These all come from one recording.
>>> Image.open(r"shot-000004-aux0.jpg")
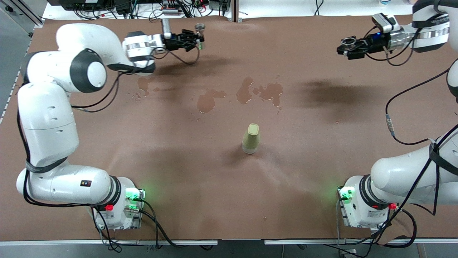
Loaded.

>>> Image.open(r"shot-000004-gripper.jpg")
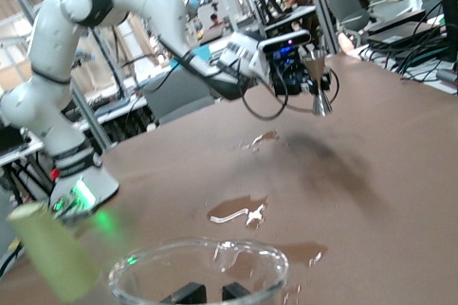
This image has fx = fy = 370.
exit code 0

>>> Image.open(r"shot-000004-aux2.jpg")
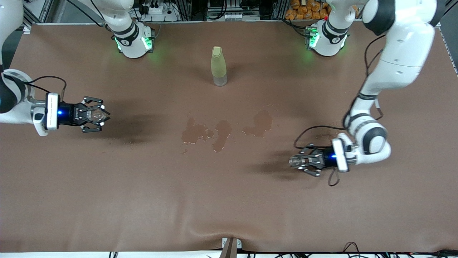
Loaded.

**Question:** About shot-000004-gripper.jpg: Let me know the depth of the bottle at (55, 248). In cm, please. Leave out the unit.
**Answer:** 52.7

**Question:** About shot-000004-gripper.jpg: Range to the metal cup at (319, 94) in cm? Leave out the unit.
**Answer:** 75.5

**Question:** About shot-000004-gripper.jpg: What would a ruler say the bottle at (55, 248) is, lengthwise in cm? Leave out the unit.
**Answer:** 16.0

